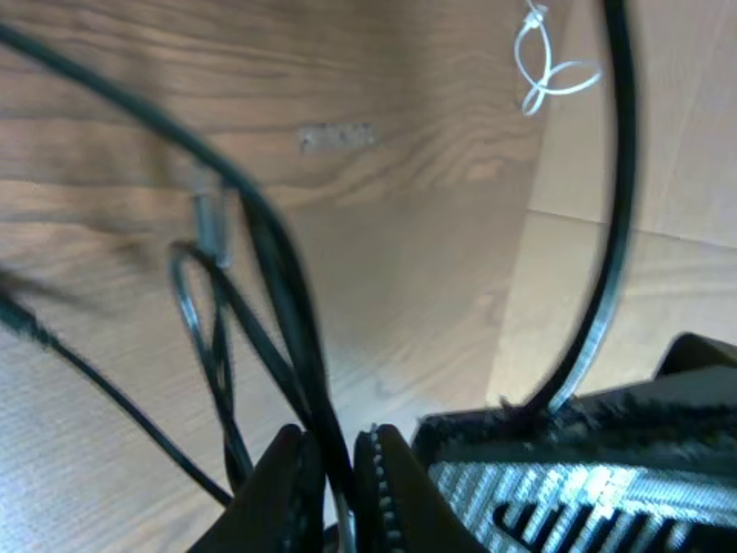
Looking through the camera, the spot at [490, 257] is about 0.676 m away.
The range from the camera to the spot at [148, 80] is 0.202 m.
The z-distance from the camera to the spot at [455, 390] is 0.710 m.
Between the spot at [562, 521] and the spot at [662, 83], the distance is 0.716 m.
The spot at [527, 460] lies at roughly 0.093 m from the camera.
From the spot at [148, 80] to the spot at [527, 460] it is 0.200 m.
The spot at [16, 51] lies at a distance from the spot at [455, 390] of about 0.645 m.
